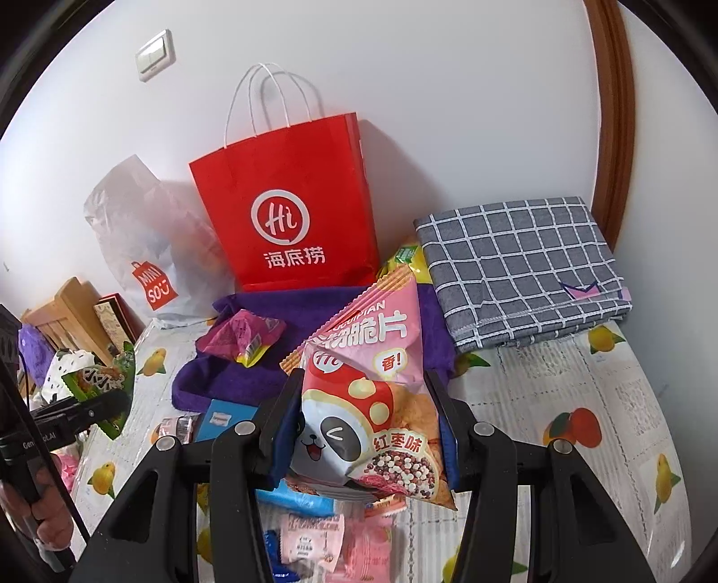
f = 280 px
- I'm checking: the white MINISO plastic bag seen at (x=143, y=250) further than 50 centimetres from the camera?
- no
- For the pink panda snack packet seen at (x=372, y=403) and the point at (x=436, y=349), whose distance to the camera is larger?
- the point at (x=436, y=349)
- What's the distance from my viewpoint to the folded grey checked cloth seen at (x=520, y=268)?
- 36.1 centimetres
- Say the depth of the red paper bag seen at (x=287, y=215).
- 34.1 centimetres
